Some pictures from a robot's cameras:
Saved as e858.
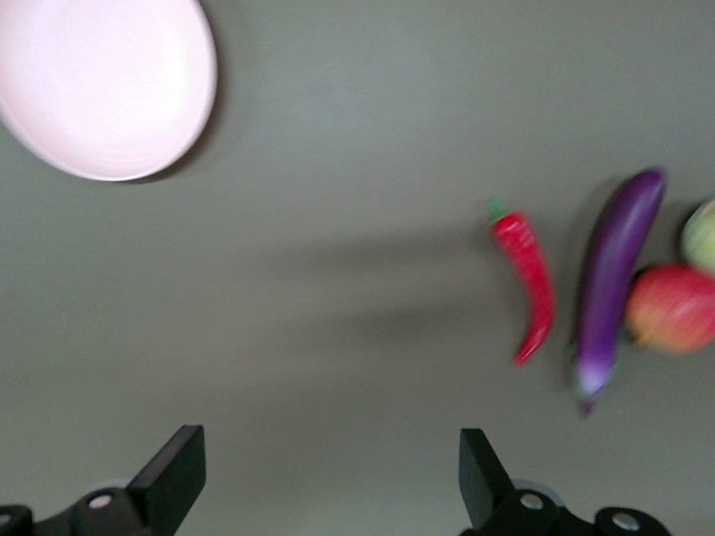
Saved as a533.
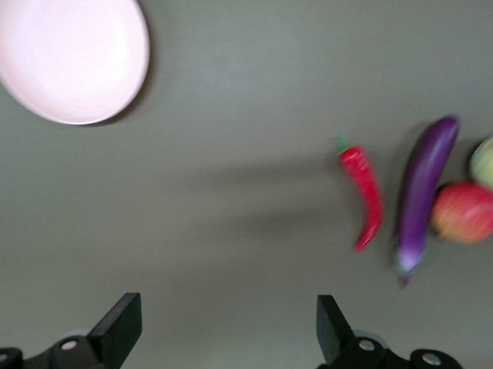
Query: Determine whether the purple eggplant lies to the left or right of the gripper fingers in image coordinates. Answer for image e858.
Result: right
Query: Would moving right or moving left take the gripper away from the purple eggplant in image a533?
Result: left
